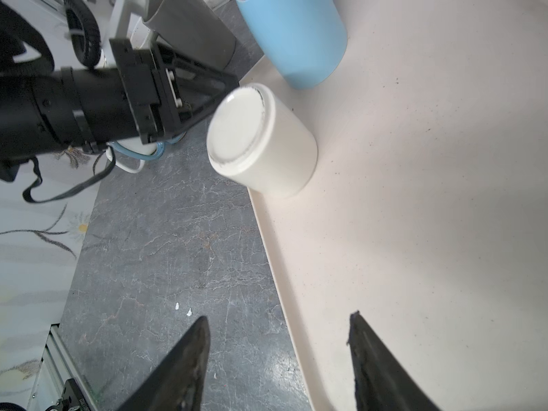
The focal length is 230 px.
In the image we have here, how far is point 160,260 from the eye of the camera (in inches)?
15.01

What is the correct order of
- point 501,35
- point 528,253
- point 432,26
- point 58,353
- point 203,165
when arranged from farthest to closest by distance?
point 58,353 → point 203,165 → point 432,26 → point 501,35 → point 528,253

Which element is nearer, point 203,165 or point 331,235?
point 331,235

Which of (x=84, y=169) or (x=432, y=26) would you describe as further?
(x=84, y=169)

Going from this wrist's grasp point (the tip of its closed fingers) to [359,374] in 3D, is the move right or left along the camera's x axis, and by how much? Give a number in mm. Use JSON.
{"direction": "right", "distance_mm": 31}

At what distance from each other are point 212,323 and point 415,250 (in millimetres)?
234

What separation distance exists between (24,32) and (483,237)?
326 millimetres

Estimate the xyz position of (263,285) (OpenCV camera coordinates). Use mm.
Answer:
(-11, 79, 250)

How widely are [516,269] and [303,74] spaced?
0.745 ft

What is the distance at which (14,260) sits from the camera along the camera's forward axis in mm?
547

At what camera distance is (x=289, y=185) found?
0.22m

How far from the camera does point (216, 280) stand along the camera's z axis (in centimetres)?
29.4

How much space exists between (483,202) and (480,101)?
2.75 inches

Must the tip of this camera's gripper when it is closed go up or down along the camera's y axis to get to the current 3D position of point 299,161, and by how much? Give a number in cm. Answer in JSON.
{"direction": "up", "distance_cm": 8.6}

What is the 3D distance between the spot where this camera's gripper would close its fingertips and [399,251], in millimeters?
126

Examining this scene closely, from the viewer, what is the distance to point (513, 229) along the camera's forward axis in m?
0.14

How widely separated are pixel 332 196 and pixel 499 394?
0.16m

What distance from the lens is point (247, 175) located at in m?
0.19

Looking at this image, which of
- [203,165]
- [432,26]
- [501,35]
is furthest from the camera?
[203,165]

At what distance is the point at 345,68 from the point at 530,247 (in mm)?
203

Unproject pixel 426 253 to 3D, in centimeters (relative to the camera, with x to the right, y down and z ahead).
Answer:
(11.0, 3.2, 16.7)

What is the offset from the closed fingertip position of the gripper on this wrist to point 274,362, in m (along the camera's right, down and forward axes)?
(-0.001, 0.091, 0.128)

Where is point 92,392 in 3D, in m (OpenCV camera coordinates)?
(-0.325, 0.311, 0.423)

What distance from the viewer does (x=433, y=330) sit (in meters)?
0.16

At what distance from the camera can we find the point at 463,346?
0.481 ft

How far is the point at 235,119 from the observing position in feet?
0.63

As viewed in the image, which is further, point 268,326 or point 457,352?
point 268,326
